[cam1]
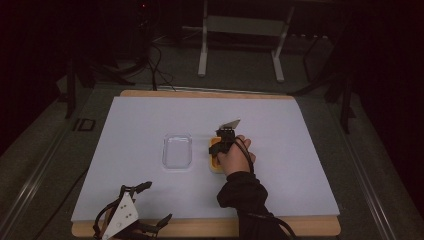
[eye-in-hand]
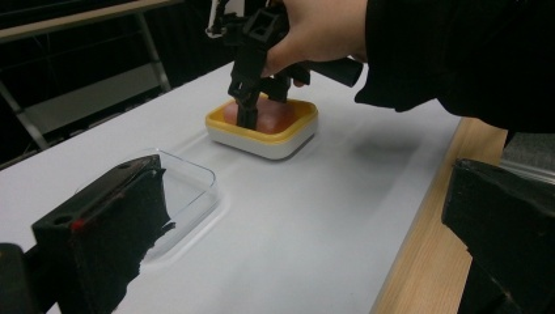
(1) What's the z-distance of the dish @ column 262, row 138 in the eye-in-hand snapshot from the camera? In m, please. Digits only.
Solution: 0.31
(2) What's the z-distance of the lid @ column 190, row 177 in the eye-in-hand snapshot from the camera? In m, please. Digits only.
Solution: 0.32
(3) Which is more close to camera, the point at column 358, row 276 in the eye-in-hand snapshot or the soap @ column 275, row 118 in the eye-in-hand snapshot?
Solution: point at column 358, row 276 in the eye-in-hand snapshot
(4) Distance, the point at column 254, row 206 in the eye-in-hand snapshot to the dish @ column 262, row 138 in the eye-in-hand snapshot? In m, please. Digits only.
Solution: 0.08
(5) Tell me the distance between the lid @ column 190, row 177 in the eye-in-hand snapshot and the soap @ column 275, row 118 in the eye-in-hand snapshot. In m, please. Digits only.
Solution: 0.12
